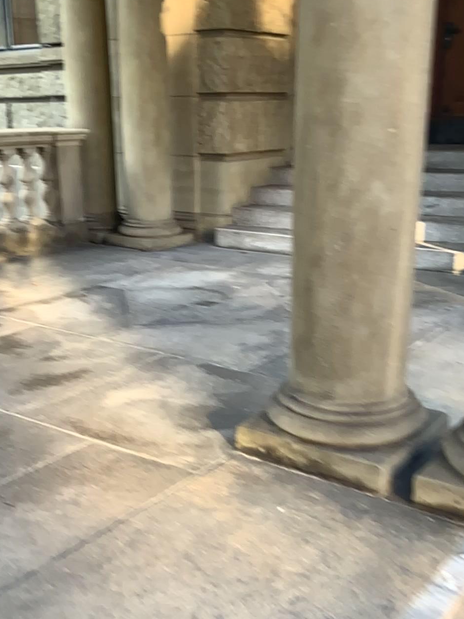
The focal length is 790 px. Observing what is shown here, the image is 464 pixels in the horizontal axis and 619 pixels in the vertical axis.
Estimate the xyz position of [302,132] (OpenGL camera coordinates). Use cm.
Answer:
(22, 56, -254)

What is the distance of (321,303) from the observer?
258 centimetres

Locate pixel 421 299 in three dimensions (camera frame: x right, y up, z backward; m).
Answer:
(1.17, 0.06, -4.89)

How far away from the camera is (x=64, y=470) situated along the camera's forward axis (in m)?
2.67

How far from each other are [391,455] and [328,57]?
1.27 metres

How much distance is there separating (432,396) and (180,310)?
1775 mm

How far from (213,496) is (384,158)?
1.19 m

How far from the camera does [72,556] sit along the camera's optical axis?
7.00 feet

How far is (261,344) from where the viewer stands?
4.07m

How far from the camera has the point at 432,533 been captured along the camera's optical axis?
2.30 metres

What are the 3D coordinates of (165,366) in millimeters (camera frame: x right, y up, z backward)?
(-319, -272, -3734)

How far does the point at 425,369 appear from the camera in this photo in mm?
3661

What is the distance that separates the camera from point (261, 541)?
7.36 ft

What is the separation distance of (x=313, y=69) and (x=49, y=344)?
7.34ft

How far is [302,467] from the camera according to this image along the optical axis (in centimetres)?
268

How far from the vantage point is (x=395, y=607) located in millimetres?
1931
